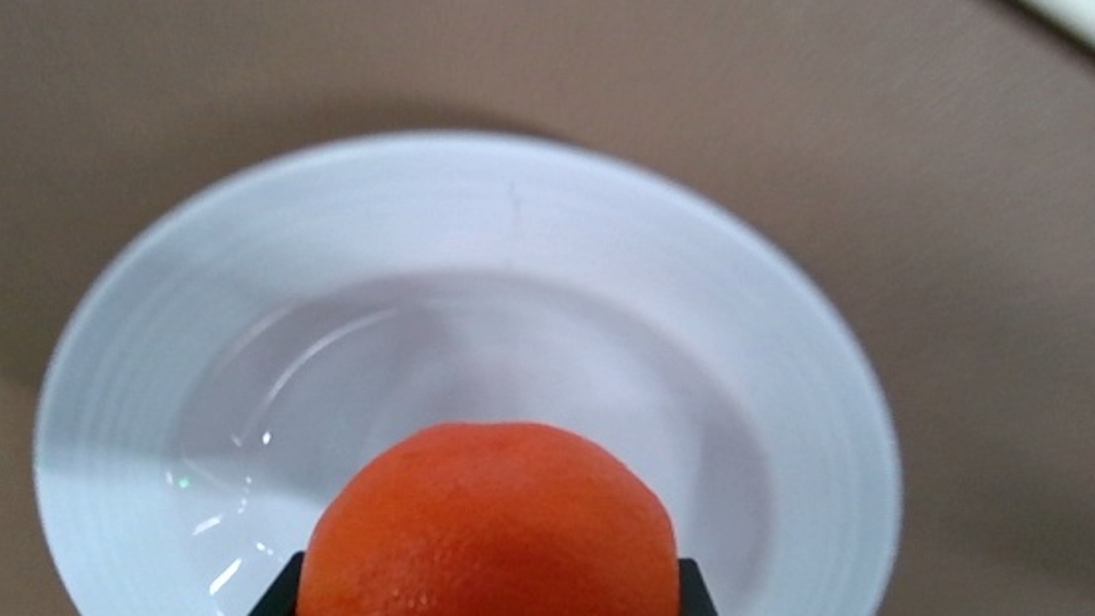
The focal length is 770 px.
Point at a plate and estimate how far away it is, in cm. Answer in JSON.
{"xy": [359, 292], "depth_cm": 19.1}
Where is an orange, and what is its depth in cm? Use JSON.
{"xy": [486, 615], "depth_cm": 11.9}
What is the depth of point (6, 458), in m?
0.23
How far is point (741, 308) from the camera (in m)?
0.18
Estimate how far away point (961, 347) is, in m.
0.20
